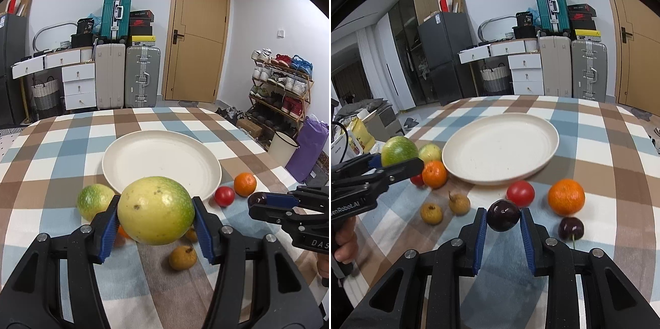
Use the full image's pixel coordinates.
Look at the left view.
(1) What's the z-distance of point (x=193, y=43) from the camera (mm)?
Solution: The camera is 1651 millimeters from point (x=193, y=43).
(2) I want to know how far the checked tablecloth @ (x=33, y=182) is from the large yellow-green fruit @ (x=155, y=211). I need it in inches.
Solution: Roughly 10.0 inches in a straight line.
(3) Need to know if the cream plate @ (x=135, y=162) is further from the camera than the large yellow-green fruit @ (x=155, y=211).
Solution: yes
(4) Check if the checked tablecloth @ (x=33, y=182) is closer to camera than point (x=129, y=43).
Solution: yes
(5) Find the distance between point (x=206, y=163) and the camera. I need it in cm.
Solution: 28.6 centimeters.
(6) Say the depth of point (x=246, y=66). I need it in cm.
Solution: Roughly 160.2 centimeters from the viewpoint.
